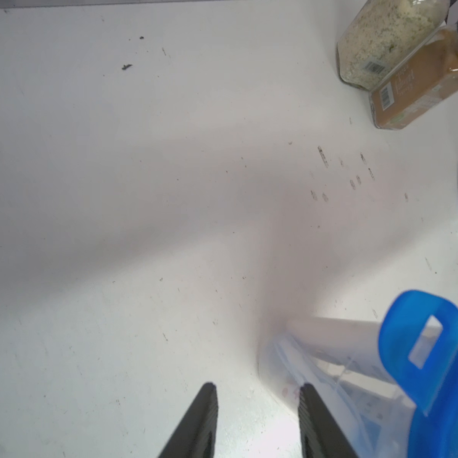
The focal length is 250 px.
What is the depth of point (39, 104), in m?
0.18
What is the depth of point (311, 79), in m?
0.27
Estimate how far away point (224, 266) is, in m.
0.21
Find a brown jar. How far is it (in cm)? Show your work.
Pixel: (441, 67)
Edge pixels: (419, 48), (456, 90)
Span in pixels = sqrt((456 - 419)^2 + (90 - 48)^2) = 56 px
Real span ≈ 5.0 cm
Depth = focal length * real span / span in pixels = 250 * 5.0 / 56 = 22.3 cm
